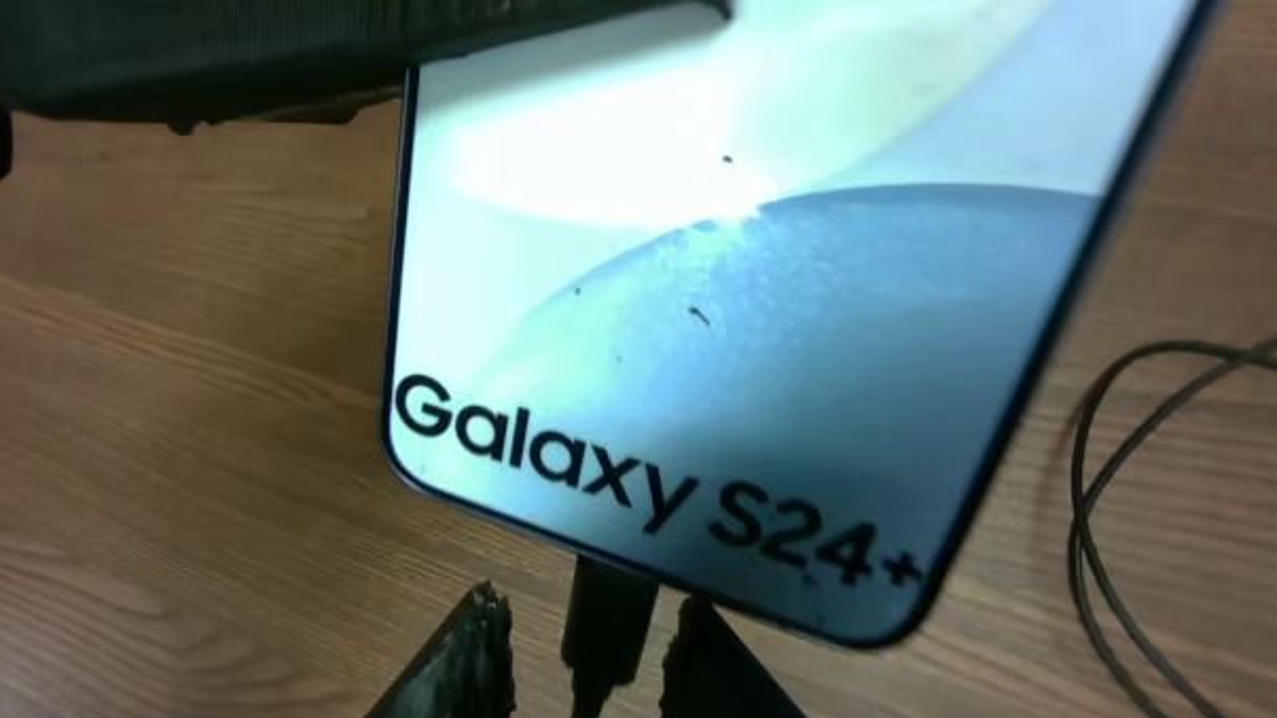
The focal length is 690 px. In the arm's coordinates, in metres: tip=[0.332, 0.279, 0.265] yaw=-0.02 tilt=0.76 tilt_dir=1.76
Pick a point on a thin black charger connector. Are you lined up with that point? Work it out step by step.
Thin black charger connector: at (615, 594)
Spot straight below the gripper: (605, 630)
Offset right in the picture ≈ 0.002 m
Offset up in the picture ≈ 0.005 m
Picture right, in the arm's axes = (cos(yaw), sin(yaw)) = (cos(-0.02), sin(-0.02)) = (1.000, -0.020)
Picture up, in the arm's axes = (-sin(yaw), cos(yaw)) = (0.020, 1.000)
Move = offset right * picture right + offset up * picture up = 0.002 * (1.000, -0.020) + 0.005 * (0.020, 1.000) = (0.002, 0.005) m
Target = tip + move = (0.332, 0.279) + (0.002, 0.005) = (0.334, 0.284) m
Distance to move = sqrt(0.002^2 + 0.005^2) = 0.005 m
Lined up (within 0.02 m)? 0.005 < 0.02, so yes
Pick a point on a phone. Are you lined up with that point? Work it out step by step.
Phone: at (757, 214)
Spot straight below the gripper: (605, 630)
Offset right in the picture ≈ 0.023 m
Offset up in the picture ≈ 0.038 m
Picture right, in the arm's axes = (cos(yaw), sin(yaw)) = (cos(-0.02), sin(-0.02)) = (1.000, -0.020)
Picture up, in the arm's axes = (-sin(yaw), cos(yaw)) = (0.020, 1.000)
Move = offset right * picture right + offset up * picture up = 0.023 * (1.000, -0.020) + 0.038 * (0.020, 1.000) = (0.024, 0.038) m
Target = tip + move = (0.332, 0.279) + (0.024, 0.038) = (0.356, 0.317) m
Distance to move = sqrt(0.024^2 + 0.038^2) = 0.045 m
Lined up (within 0.02 m)? 0.045 >= 0.02, so no
